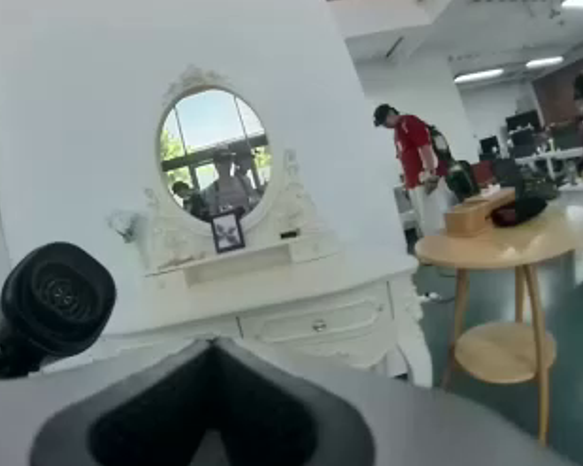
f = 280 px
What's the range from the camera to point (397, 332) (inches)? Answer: 30.1 in.
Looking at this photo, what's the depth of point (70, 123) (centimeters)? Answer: 94.8 cm.
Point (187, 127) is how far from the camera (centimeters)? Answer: 105.0 cm.
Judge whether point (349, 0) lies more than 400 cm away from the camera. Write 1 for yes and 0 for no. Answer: 0
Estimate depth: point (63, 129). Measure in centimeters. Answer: 94.8 cm.
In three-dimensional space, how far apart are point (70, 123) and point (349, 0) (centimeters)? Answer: 314.8 cm.
